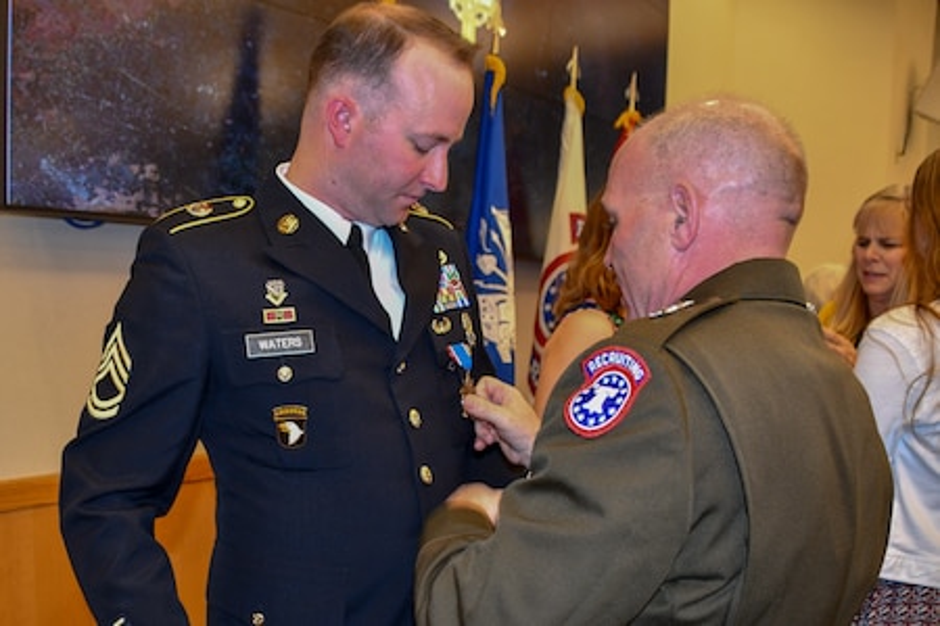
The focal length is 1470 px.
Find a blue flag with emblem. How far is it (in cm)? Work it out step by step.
Location: (491, 226)
Endpoints: (487, 55), (504, 380)
Apparent size = sqrt((504 - 487)**2 + (380 - 55)**2) = 325 px
Physical size ~ 65.4 cm
Depth = focal length * physical size / apparent size = 1470 * 65.4 / 325 = 295.8 cm
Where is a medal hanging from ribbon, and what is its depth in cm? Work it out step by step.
Location: (464, 364)
Endpoints: (458, 345), (471, 393)
Apparent size = sqrt((471 - 458)**2 + (393 - 345)**2) = 50 px
Physical size ~ 5.8 cm
Depth = focal length * physical size / apparent size = 1470 * 5.8 / 50 = 170.5 cm
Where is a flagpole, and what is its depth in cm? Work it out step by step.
Location: (562, 218)
Endpoints: (533, 389), (575, 46)
Apparent size = sqrt((575 - 533)**2 + (389 - 46)**2) = 346 px
Physical size ~ 75.5 cm
Depth = focal length * physical size / apparent size = 1470 * 75.5 / 346 = 320.8 cm
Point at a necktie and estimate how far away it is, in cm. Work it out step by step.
Location: (379, 270)
Endpoints: (356, 224), (397, 336)
Apparent size = sqrt((397 - 356)**2 + (336 - 224)**2) = 119 px
Physical size ~ 14.0 cm
Depth = focal length * physical size / apparent size = 1470 * 14.0 / 119 = 172.9 cm
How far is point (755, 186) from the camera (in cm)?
142.2
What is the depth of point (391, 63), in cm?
167.0
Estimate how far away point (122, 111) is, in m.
2.155
